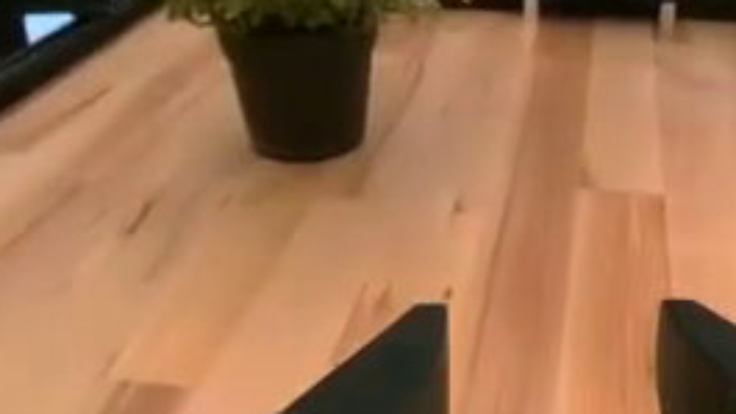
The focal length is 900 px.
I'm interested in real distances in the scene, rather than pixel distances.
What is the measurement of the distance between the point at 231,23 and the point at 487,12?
318 mm

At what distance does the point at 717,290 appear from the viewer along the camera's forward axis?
374mm

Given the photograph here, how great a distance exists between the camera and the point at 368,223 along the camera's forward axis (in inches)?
17.32

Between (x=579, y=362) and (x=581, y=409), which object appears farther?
(x=579, y=362)

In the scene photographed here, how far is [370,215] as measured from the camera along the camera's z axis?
448 millimetres

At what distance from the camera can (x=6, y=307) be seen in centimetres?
39.8

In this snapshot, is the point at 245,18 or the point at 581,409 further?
the point at 245,18

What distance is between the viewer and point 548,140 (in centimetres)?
51.0

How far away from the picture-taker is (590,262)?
1.305 feet

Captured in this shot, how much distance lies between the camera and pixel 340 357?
0.354 m

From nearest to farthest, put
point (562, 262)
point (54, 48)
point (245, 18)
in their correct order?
point (562, 262) < point (245, 18) < point (54, 48)

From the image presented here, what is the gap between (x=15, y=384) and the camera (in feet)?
1.159

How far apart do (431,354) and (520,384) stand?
0.251 meters

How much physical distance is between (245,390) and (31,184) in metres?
0.217

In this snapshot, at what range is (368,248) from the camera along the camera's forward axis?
0.420m

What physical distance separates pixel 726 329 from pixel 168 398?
0.276 metres

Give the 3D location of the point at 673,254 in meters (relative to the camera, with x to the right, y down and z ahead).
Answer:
(0.141, 0.022, 0.400)

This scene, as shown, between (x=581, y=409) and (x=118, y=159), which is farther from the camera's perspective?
(x=118, y=159)

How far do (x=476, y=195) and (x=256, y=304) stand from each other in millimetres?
133

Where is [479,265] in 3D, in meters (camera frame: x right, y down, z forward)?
(0.051, 0.026, 0.402)

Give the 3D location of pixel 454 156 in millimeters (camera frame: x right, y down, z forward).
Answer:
(49, -28, 499)

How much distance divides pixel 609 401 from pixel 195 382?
15.3cm

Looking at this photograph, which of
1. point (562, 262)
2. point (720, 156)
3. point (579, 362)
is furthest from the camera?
point (720, 156)
